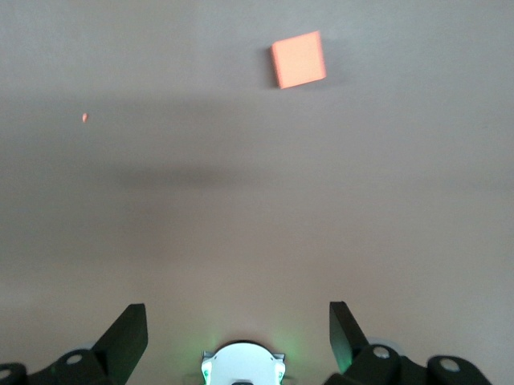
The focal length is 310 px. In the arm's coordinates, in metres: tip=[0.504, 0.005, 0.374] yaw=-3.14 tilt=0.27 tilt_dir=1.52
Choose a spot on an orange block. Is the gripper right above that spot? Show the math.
Orange block: at (299, 60)
Spot straight below the gripper: (252, 144)
Error right in the image ≈ 0.065 m
Error up in the image ≈ 0.127 m
Image right, in the arm's axes = (cos(yaw), sin(yaw)) = (cos(-3.14), sin(-3.14)) = (-1.000, -0.002)
Image up, in the arm's axes = (-sin(yaw), cos(yaw)) = (0.002, -1.000)
Move = error right × image right + error up × image up = 0.065 × (-1.000, -0.002) + 0.127 × (0.002, -1.000) = (-0.065, -0.127) m
Target = tip + move = (0.504, 0.005) + (-0.065, -0.127) = (0.439, -0.122) m
Distance to move = √((-0.065)² + (-0.127)²) = 0.143 m
Lined up (within 0.02 m)? 0.143 ≥ 0.02, so no
